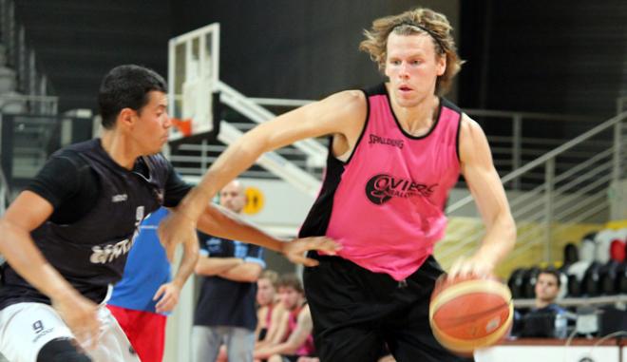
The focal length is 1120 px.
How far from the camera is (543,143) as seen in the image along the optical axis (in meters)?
18.0

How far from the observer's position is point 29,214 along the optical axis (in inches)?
166

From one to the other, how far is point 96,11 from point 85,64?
100cm

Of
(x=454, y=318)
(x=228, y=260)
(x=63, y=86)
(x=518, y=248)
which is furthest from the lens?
(x=63, y=86)

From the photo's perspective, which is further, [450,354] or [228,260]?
[228,260]

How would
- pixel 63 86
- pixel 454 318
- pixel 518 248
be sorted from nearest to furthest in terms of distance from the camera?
1. pixel 454 318
2. pixel 518 248
3. pixel 63 86

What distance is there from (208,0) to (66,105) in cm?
306

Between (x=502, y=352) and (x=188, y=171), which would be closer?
(x=502, y=352)

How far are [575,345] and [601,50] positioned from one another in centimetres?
908

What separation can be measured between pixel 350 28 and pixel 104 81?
36.1 feet

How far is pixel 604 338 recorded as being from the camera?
891cm

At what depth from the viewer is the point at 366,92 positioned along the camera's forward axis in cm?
472

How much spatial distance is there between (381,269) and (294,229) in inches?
433

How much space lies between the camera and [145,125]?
463 centimetres

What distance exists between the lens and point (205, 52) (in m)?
13.0

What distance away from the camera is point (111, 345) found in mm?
4746

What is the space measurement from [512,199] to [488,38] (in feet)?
9.18

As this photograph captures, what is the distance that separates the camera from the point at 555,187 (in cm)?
1741

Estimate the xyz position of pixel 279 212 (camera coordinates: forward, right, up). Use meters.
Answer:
(15.59, -0.47, -0.44)

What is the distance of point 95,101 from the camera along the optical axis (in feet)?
62.8

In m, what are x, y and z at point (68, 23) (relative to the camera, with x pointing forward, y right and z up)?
(19.64, -4.30, 2.77)

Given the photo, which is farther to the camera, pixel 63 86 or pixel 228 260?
pixel 63 86

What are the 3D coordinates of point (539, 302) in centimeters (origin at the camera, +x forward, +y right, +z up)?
(1043, 211, -114)
